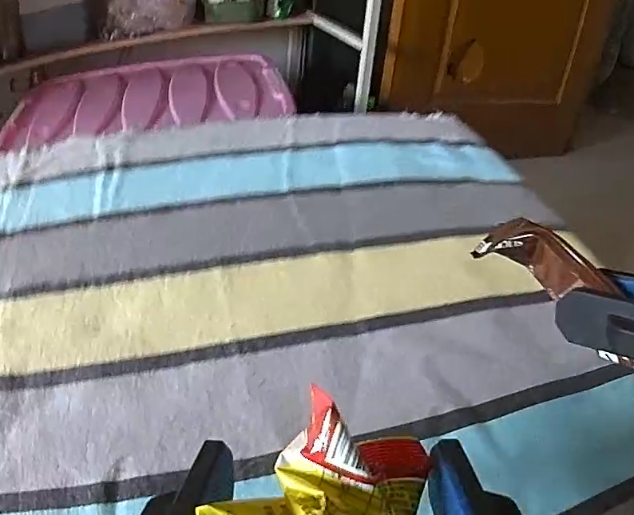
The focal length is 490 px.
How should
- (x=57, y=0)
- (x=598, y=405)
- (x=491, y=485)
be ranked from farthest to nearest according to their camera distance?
1. (x=57, y=0)
2. (x=598, y=405)
3. (x=491, y=485)

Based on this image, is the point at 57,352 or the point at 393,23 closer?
the point at 57,352

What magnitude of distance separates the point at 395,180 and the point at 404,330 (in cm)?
12.0

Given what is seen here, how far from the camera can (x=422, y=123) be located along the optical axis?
362 mm

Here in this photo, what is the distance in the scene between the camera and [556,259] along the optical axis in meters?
0.151

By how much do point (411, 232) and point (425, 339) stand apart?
0.073 meters

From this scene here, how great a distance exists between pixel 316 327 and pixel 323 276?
0.104 feet

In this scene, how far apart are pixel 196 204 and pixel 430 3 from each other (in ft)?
3.328

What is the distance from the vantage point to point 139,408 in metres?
0.164

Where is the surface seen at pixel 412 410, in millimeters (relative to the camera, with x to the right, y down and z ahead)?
(35, 56, 172)

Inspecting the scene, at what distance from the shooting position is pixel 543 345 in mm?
200

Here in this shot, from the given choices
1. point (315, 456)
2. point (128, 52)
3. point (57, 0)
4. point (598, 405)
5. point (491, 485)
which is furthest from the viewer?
point (128, 52)

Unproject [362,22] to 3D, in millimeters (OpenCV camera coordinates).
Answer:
(97, -532, 1018)

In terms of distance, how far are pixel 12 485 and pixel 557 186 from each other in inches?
60.79

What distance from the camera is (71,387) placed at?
0.167m

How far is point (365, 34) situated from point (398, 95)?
27.8cm

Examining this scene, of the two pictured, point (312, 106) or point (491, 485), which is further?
point (312, 106)

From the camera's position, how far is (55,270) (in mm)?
216

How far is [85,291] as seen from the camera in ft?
0.677

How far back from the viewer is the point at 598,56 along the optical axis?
1.314 metres

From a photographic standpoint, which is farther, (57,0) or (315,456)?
(57,0)

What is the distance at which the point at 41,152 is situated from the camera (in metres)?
0.298

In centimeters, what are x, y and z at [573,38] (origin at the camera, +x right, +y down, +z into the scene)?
(75.9, -68.9, 124.1)
